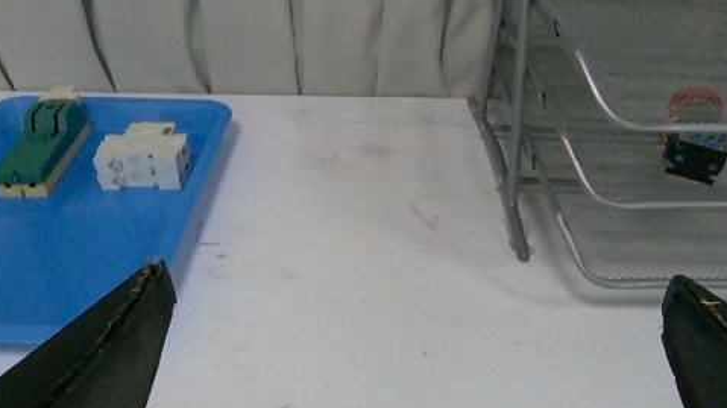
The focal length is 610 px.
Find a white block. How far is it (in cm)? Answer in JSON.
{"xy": [141, 156], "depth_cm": 56.0}
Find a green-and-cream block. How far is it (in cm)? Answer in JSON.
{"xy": [40, 146], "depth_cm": 58.5}
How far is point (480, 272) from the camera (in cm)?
48.8
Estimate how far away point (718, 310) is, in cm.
8.8
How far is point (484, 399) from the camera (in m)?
0.39
